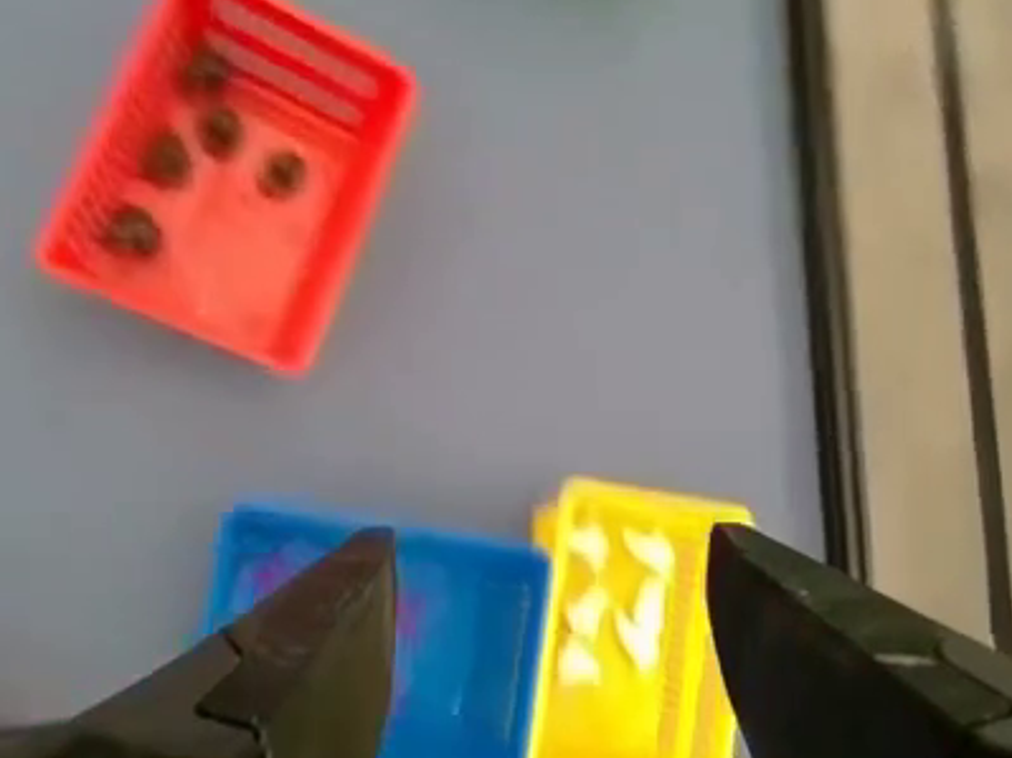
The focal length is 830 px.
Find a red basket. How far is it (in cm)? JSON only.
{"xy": [237, 280], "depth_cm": 39.7}
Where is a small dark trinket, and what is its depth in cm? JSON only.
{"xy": [130, 237], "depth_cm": 37.8}
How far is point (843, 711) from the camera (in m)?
0.07
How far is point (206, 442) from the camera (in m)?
0.39
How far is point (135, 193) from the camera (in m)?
0.38
